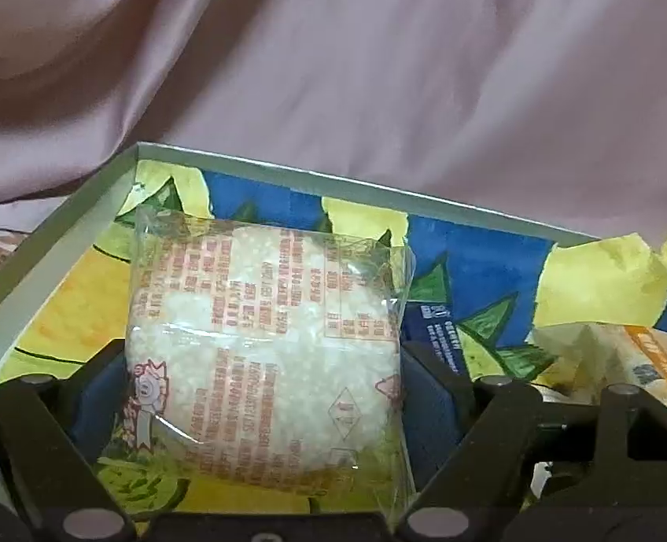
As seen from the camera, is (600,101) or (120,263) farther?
(600,101)

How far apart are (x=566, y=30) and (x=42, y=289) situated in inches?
14.88

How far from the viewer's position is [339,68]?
0.424 m

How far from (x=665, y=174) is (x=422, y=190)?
0.236 m

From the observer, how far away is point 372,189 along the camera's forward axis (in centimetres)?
34.5

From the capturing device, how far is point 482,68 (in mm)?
405

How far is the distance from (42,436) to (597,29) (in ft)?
1.413

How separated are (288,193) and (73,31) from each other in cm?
15.6

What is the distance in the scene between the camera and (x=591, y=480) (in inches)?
2.73

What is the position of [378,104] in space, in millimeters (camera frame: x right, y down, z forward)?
(36, -125, 431)

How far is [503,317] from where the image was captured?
31.3cm

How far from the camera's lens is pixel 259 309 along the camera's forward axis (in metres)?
0.138

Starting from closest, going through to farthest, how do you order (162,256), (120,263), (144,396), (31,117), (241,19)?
1. (144,396)
2. (162,256)
3. (120,263)
4. (31,117)
5. (241,19)

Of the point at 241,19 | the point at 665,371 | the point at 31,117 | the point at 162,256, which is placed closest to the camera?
the point at 162,256

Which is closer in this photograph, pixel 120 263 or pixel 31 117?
pixel 120 263

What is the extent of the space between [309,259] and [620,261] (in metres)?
0.272

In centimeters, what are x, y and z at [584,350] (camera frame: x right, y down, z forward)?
(10.8, 3.6, 23.6)

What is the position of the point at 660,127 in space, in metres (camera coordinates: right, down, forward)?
(0.284, -0.115, 0.439)

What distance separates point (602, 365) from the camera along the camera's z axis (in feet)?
0.733

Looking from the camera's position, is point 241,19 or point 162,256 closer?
point 162,256

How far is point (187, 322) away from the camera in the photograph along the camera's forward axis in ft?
0.438

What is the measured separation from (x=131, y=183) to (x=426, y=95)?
0.226m

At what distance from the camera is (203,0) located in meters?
0.315
